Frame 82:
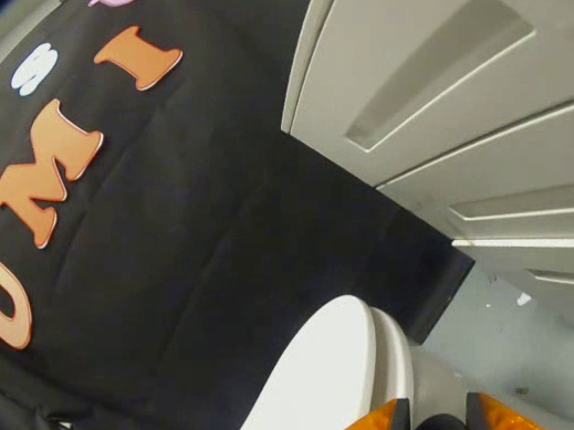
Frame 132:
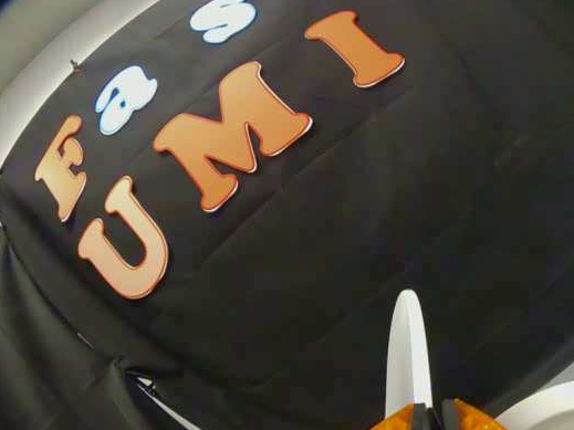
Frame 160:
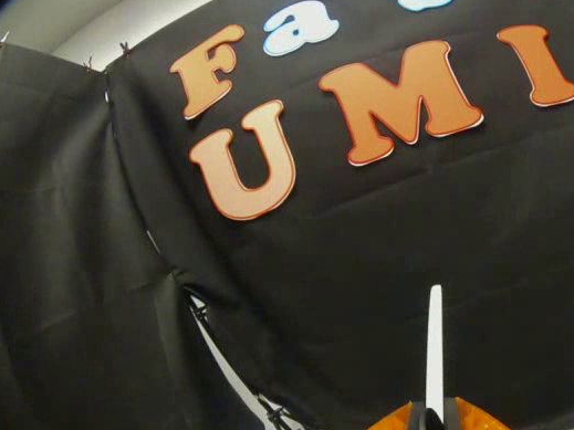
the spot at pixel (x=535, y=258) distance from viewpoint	33.3 inches
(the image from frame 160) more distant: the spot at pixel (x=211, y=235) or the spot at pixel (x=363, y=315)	the spot at pixel (x=211, y=235)
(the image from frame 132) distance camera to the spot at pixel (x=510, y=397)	37.6 inches
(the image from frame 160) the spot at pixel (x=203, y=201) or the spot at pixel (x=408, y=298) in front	the spot at pixel (x=408, y=298)
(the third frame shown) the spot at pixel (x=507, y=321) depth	35.0 inches
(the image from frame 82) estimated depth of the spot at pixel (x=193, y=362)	45.2 inches
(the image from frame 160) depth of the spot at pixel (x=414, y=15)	37.4 inches
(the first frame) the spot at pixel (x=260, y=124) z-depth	40.5 inches
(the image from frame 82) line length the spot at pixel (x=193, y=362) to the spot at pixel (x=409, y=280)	32.7 inches
